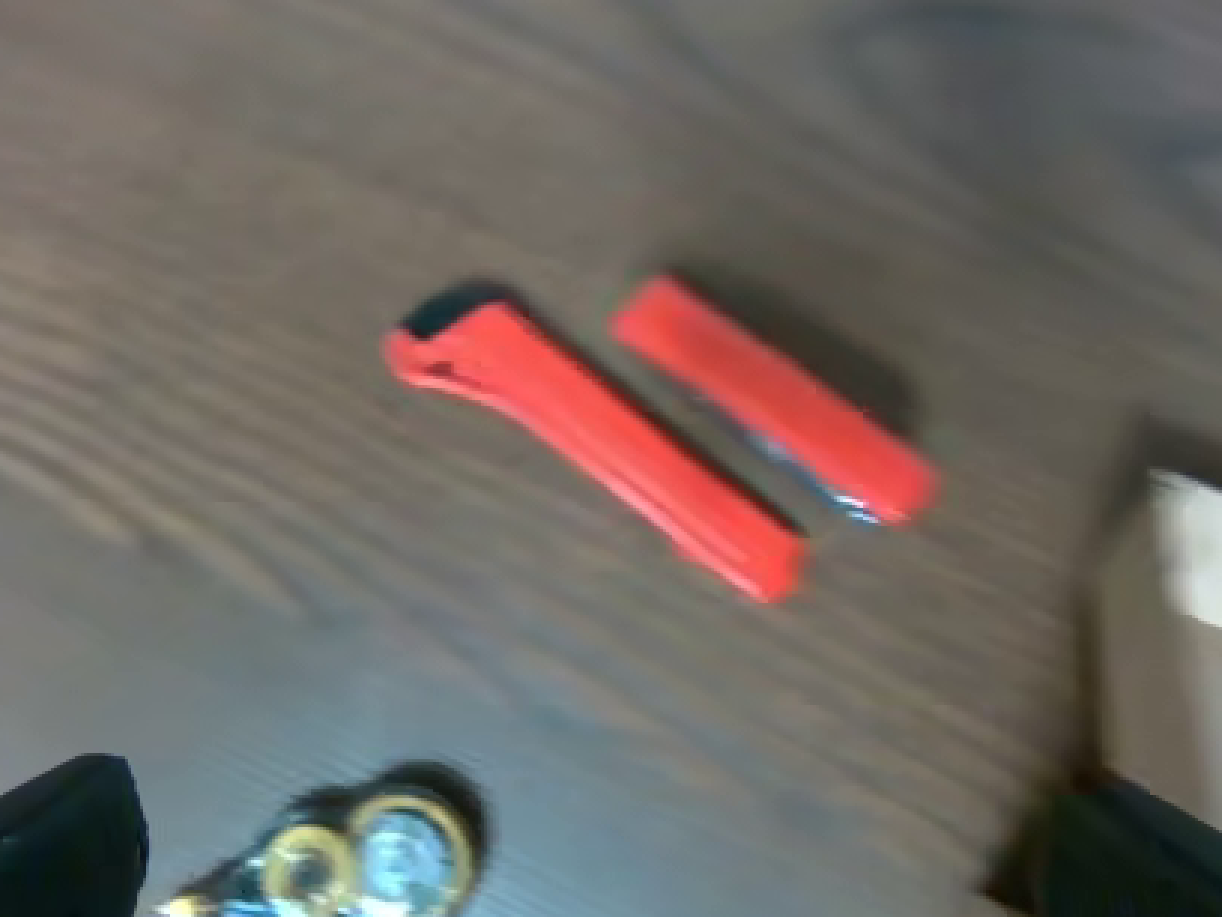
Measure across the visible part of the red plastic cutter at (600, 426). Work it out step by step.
Real size: about 14.9 cm
Edges: (415, 311), (801, 551)
Size in the image = sqrt((801 - 415)^2 + (551 - 311)^2) = 455 px
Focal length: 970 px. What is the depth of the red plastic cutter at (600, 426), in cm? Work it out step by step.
Distance = focal length * real size / size in the image = 970 * 14.9 / 455 = 31.8 cm
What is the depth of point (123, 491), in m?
0.318
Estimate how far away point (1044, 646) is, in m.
0.309
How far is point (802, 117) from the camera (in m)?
0.339
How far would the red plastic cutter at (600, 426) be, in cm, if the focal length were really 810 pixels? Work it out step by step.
Distance = focal length * real size / size in the image = 810 * 14.9 / 455 = 26.5 cm
